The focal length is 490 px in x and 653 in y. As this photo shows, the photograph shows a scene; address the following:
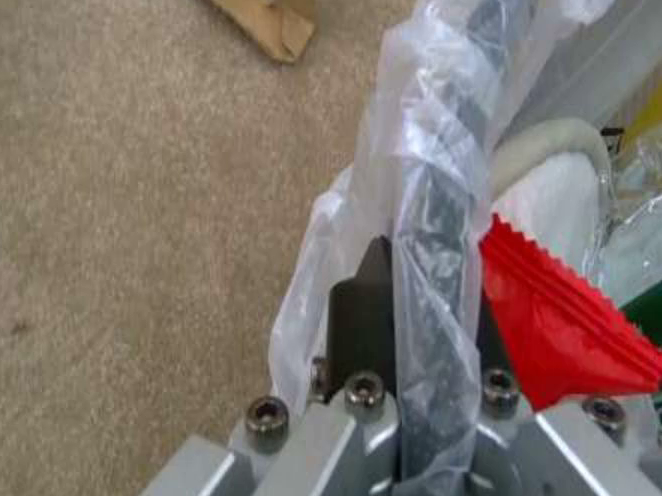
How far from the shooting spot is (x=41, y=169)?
1.285 feet

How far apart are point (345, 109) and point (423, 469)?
0.384m

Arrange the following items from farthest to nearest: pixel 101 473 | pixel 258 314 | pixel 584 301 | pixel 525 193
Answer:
pixel 258 314, pixel 101 473, pixel 525 193, pixel 584 301

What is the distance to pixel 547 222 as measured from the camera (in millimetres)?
143

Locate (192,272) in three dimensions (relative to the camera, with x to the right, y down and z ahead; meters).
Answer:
(-0.104, 0.014, 0.376)

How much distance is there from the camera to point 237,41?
0.468m

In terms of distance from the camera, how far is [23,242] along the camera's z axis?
36.7cm

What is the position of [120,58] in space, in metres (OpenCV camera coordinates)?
(-0.184, -0.125, 0.442)

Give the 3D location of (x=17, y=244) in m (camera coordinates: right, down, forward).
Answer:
(-0.229, -0.002, 0.366)

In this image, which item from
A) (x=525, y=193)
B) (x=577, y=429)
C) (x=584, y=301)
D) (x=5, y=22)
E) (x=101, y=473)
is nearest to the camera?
(x=577, y=429)

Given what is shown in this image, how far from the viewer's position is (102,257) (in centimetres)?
37.1

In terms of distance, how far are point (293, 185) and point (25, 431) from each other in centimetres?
23.2

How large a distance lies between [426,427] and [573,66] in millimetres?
106

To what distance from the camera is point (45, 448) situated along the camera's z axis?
318 mm

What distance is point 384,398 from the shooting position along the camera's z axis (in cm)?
9.3

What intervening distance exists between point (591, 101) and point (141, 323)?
307mm

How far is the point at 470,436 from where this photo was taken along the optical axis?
3.58 inches

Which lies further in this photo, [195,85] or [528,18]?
[195,85]

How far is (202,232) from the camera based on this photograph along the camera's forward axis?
389mm

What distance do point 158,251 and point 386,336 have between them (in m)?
0.307

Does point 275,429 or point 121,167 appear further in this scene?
point 121,167

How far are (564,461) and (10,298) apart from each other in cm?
38.1

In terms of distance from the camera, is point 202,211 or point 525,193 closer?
point 525,193
